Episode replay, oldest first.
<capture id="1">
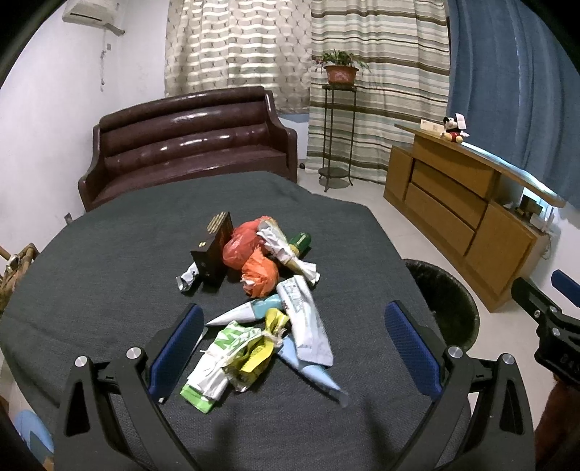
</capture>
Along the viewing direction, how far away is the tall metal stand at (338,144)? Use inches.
75.1

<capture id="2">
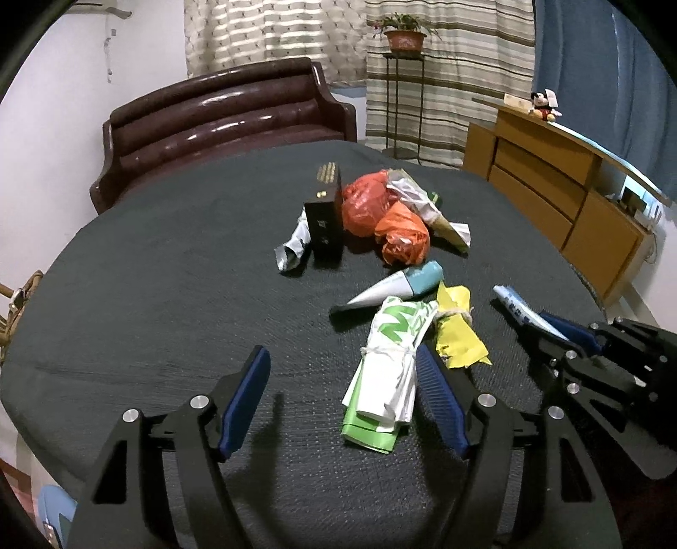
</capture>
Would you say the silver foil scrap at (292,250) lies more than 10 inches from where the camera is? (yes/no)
No

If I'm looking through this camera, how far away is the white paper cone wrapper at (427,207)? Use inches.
6.6

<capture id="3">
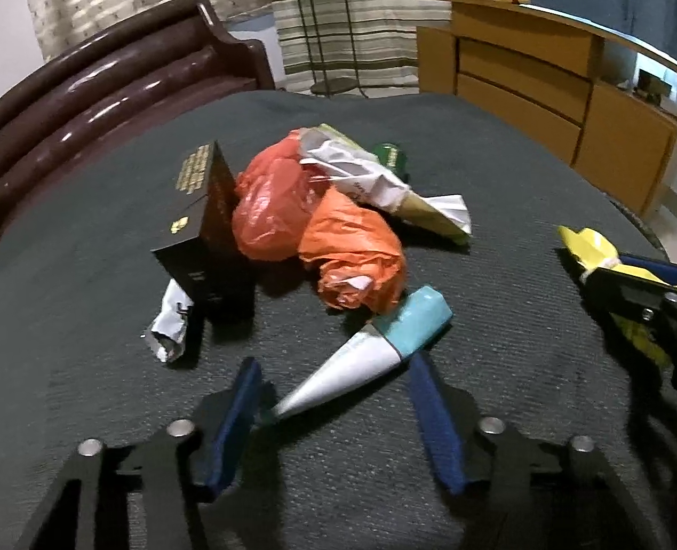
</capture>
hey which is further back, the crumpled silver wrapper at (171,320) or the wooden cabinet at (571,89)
wooden cabinet

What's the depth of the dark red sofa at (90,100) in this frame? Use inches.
49.8

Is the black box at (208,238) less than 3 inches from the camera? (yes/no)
No

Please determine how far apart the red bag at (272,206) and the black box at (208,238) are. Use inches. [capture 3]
1.2

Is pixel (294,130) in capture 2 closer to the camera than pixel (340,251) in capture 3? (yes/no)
No

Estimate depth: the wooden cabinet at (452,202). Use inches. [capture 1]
38.6

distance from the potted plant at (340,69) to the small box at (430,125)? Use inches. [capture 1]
30.9

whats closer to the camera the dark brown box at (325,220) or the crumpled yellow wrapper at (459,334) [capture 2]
crumpled yellow wrapper

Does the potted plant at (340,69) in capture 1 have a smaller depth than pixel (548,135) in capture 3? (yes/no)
No

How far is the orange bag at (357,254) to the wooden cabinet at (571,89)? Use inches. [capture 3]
44.8

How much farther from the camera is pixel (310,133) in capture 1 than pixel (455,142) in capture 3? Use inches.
72.6

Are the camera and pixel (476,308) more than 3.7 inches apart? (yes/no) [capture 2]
Yes

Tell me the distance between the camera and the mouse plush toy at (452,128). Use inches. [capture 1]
38.4

